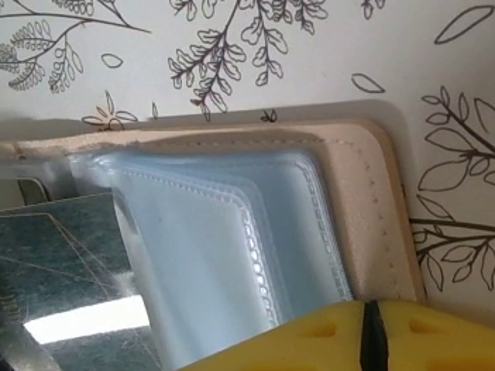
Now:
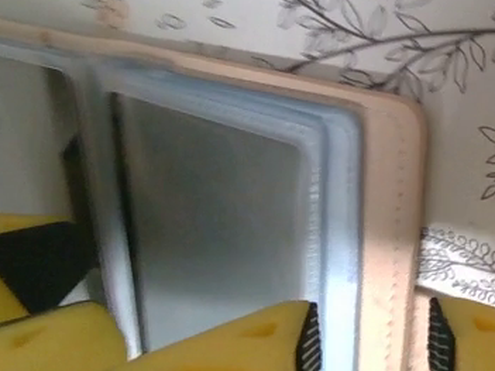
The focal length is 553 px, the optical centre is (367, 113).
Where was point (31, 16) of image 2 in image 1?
[29, 119]
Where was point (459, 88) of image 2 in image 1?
[485, 284]
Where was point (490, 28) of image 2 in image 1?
out of view
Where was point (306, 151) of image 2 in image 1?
hidden
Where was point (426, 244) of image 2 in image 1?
out of view
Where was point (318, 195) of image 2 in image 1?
out of view
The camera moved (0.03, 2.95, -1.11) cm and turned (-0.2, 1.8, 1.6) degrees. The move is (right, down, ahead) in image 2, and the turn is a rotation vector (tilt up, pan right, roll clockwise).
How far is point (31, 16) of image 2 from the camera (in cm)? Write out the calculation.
Match in image 1: (29, 119)
Lens distortion: small
Without the rotation = (29, 119) rotated by (0.2, -1.8, -1.6) degrees = (5, 127)
Disparity in y = 127 - 16 = 111 px
Pixels from centre = 127 - 113 = 14 px
Depth = (focal length · move down - pixels from centre · move ahead) / disparity = (553 · 2.95 - 14 · (-1.11)) / 111 = (1631.35 - (-15.54)) / 111 = 1646.89 / 111 = 14.8 cm
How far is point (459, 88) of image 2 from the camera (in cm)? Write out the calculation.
Match in image 1: (485, 284)
Lens distortion: small
Without the rotation = (485, 284) rotated by (0.2, -1.8, -1.6) degrees = (471, 278)
Disparity in y = 278 - 88 = 190 px
Pixels from centre = 278 - 113 = 165 px
Depth = (focal length · move down - pixels from centre · move ahead) / disparity = (553 · 2.95 - 165 · (-1.11)) / 190 = (1631.35 - (-183.15)) / 190 = 1814.5 / 190 = 9.6 cm
